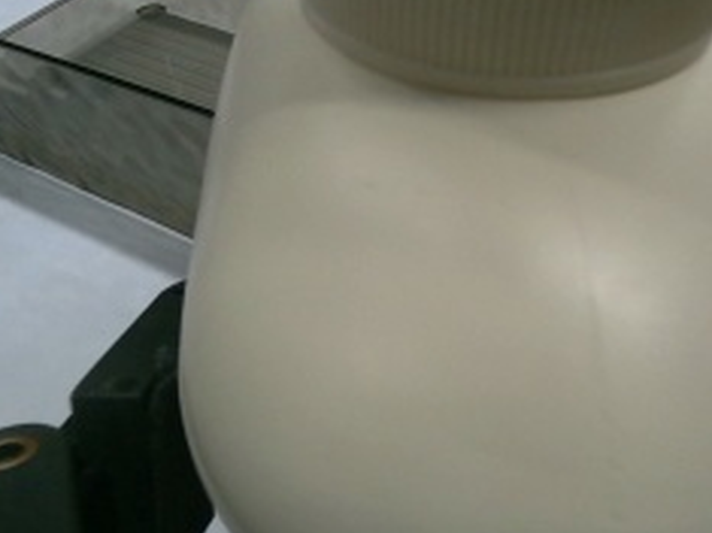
Of the spot at pixel column 116, row 492 and the spot at pixel column 4, row 207, which one is farther from the camera?
The spot at pixel column 4, row 207
Work out how far the spot at pixel column 189, row 516 is from the camera's viewpoint. Measure in cm.
Roughly 8.5 centimeters
Tell me the distance from the viewpoint to the spot at pixel column 192, row 146. Measure in cm.
Roughly 24.0 centimeters
Tell me if the spot at pixel column 13, row 410 is beyond 10 centimeters from the camera. Return a boolean.
True
Estimate the camera's range to the spot at pixel column 92, row 240. Measure in cm.
Roughly 29.5 centimeters
